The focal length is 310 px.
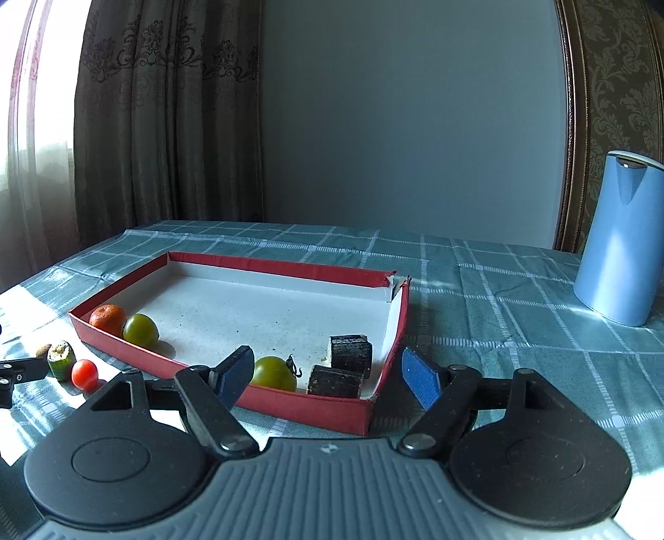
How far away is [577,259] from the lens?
20.24 inches

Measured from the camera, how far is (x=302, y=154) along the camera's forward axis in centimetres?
125.1

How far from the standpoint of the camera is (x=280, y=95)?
1194mm

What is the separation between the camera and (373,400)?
6.90 inches

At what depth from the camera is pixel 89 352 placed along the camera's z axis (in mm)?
243

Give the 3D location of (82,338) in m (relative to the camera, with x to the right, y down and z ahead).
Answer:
(-0.261, 0.065, 0.249)

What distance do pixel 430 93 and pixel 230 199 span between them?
0.912 metres

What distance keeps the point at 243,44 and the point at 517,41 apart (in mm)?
1125

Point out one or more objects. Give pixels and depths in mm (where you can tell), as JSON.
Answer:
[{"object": "blue jug", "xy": [618, 241]}, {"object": "green tomato", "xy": [141, 331], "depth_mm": 244}, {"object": "orange", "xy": [107, 319], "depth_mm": 246}]

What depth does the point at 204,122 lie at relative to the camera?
1.080m

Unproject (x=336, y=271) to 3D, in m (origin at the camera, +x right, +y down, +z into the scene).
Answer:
(0.009, -0.007, 0.357)

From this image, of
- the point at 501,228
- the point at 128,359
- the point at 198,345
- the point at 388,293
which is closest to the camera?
the point at 128,359

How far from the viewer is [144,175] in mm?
844

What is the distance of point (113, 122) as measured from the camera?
0.745 meters

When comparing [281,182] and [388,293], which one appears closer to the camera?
[388,293]

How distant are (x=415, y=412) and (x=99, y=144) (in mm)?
1106

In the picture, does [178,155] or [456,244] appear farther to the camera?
[178,155]

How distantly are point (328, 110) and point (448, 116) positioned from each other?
47.6cm
